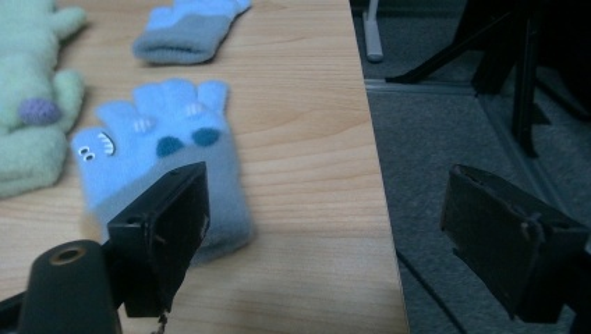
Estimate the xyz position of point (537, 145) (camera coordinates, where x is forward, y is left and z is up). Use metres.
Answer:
(0.963, -0.777, 0.068)

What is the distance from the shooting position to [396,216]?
801 millimetres

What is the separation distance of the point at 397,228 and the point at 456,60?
92.1 centimetres

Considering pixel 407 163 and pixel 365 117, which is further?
pixel 407 163

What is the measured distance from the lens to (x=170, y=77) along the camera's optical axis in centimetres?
21.2

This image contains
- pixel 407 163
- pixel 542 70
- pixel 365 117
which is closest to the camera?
pixel 365 117

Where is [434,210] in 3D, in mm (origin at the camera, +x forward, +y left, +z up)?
(812, -374, -119)

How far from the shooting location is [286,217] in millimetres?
136

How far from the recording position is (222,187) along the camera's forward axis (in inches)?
5.22

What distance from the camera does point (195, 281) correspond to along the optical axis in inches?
4.62

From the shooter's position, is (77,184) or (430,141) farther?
(430,141)

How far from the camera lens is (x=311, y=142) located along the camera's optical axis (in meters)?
0.167

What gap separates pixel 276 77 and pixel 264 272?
13.8 cm

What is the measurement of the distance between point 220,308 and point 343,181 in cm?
7.8

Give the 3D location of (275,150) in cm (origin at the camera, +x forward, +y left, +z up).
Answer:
(16.3, 1.1, 0.8)

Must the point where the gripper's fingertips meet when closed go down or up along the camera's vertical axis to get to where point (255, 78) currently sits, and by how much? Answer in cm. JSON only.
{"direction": "up", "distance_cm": 6.8}

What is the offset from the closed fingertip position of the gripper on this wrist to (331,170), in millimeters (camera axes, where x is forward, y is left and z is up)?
(42, -9, 5)

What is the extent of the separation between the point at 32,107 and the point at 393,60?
1.354 metres

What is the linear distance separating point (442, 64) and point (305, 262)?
3.930 feet

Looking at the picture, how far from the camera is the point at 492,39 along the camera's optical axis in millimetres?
1028

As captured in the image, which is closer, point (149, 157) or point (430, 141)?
point (149, 157)

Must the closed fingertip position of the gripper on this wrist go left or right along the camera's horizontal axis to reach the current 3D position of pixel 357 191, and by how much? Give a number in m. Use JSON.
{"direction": "right", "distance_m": 0.021}

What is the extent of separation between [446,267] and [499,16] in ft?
2.583

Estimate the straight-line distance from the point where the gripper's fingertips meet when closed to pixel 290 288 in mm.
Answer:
41

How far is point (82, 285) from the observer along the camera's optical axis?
5.1 centimetres

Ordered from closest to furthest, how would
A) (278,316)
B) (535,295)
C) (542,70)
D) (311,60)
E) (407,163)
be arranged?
(535,295) < (278,316) < (311,60) < (407,163) < (542,70)

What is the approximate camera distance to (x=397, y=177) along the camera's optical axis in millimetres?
886
